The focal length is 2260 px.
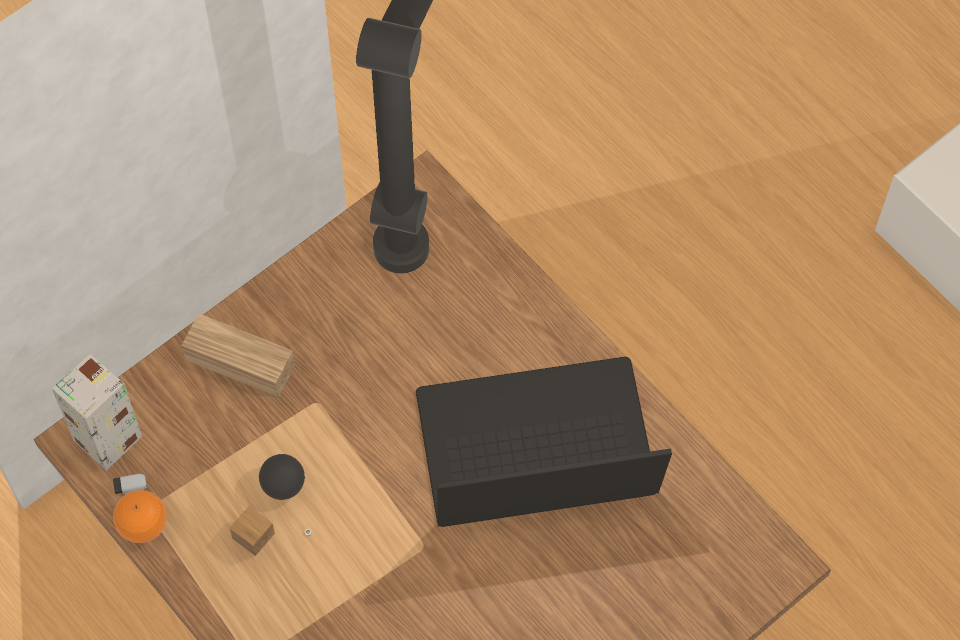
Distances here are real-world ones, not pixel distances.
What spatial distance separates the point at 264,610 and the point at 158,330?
35.42 inches

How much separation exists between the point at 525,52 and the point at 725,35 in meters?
0.409

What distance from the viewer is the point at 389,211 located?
3.326 metres

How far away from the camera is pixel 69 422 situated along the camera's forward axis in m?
3.260

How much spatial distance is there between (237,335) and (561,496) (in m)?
0.544

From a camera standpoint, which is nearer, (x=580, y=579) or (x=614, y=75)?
(x=580, y=579)

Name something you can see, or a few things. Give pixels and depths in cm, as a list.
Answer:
- laptop [537,437]: 333.7 cm
- box [97,411]: 316.3 cm

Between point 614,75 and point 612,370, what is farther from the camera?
point 614,75

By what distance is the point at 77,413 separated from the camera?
316.3 cm

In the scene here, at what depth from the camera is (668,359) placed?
429.4cm

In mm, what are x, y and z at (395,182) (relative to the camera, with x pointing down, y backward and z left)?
(-197, -3238, 121)

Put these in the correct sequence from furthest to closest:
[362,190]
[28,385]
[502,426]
[362,190], [28,385], [502,426]

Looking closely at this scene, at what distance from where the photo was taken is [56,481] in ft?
13.678

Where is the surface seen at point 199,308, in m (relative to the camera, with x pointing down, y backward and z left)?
(-0.021, -4.049, 0.502)

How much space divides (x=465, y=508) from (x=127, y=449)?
520 millimetres

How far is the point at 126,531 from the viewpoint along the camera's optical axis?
3229mm

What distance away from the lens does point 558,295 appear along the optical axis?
3.451m

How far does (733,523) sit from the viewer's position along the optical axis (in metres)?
3.294
